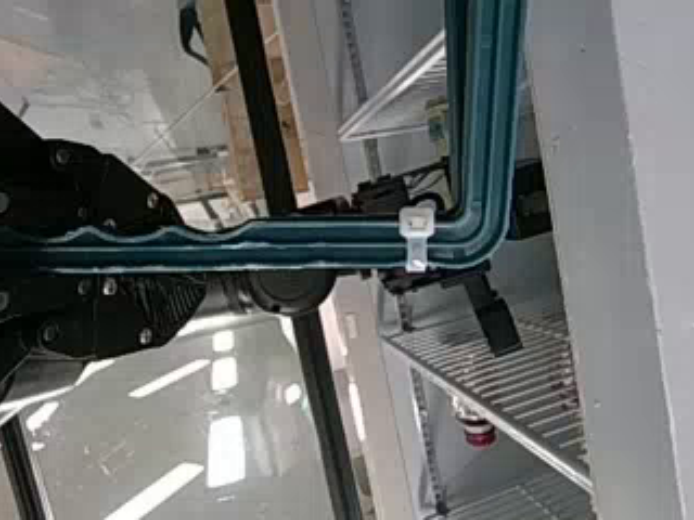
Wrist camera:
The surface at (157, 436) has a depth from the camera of 68.1 cm.
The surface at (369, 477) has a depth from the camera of 65.1 cm.
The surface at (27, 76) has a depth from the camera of 64.0 cm.
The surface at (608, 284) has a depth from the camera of 16.1 cm.
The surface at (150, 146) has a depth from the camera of 66.3 cm.
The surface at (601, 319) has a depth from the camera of 16.7 cm.
